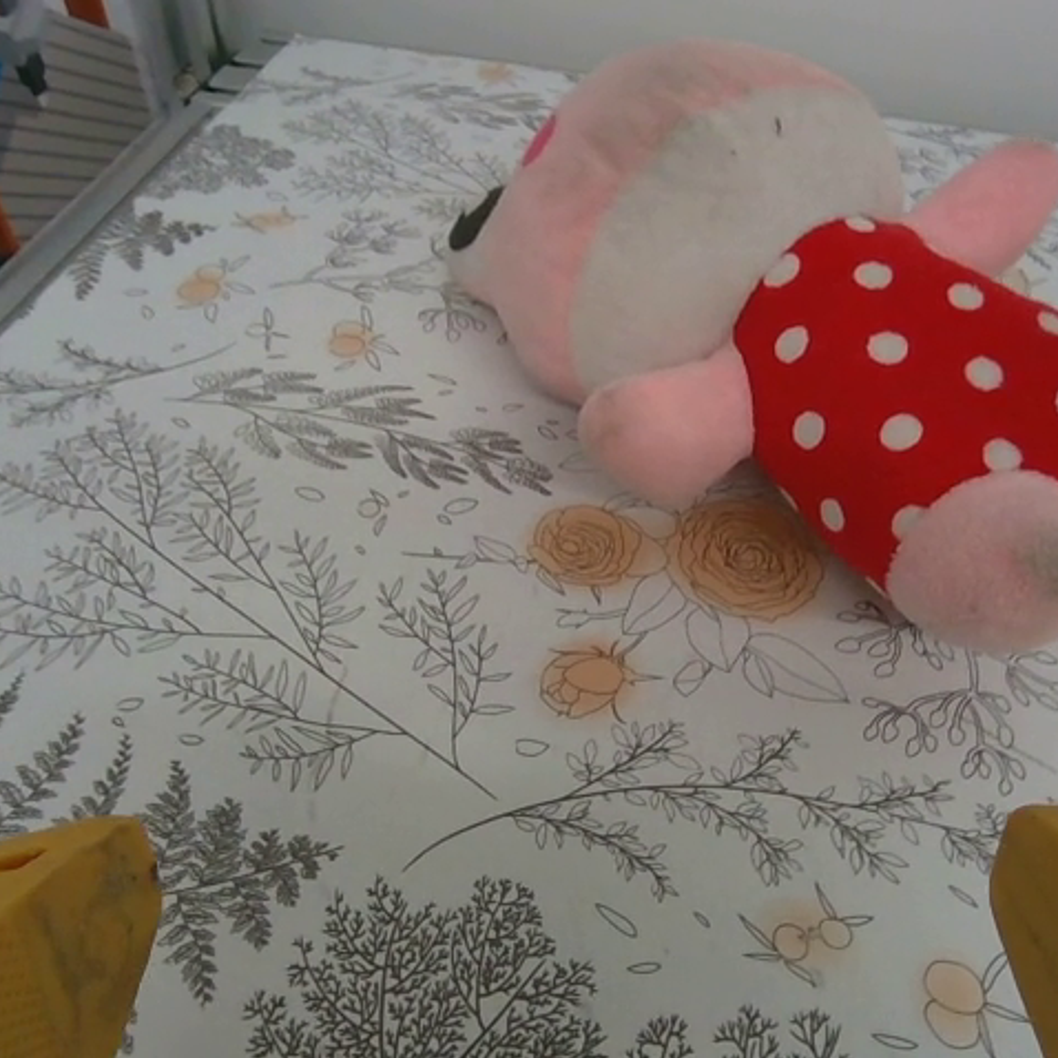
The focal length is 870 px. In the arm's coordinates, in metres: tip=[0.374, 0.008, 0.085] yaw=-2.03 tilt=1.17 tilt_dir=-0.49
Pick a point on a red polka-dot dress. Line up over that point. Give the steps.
Red polka-dot dress: at (831, 333)
Where the gripper would land: (542, 1027)
Gap right in the image ≈ 0.060 m
Gap up in the image ≈ 0.123 m
Image right, in the arm's axes = (cos(yaw), sin(yaw)) = (cos(-2.03), sin(-2.03)) = (-0.443, -0.896)
Image up, in the arm's axes = (-sin(yaw), cos(yaw)) = (0.896, -0.443)
Move = gap right × image right + gap up × image up = 0.060 × (-0.443, -0.896) + 0.123 × (0.896, -0.443) = (0.084, -0.108) m
Goal = tip + move = (0.374, 0.008) + (0.084, -0.108) = (0.458, -0.100) m
Length of the move = √(0.084² + (-0.108)²) = 0.137 m
Lined up before the move (within 0.02 m)? 0.137 ≥ 0.02, so no
